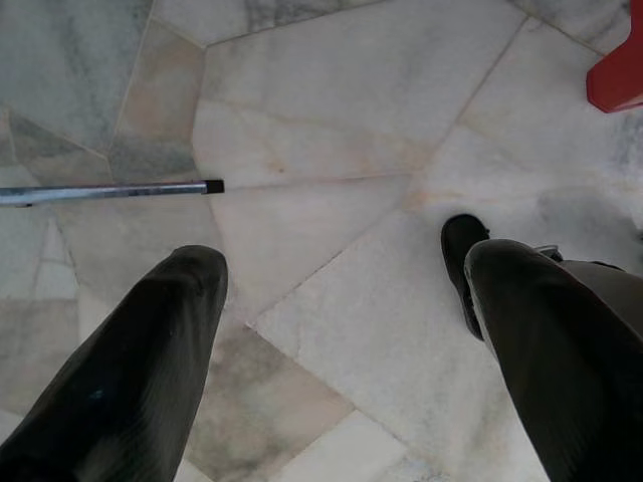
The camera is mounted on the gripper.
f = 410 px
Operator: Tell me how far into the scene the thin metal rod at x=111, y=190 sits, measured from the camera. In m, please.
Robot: 0.554 metres.
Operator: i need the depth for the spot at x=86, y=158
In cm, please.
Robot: 73.5 centimetres.
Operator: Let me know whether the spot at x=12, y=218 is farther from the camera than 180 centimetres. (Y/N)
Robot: N.
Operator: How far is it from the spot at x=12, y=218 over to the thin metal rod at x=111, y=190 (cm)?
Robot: 39.6 centimetres.
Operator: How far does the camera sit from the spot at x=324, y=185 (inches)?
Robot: 25.7 inches.
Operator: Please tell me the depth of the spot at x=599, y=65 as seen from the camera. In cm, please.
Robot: 53.6 centimetres.
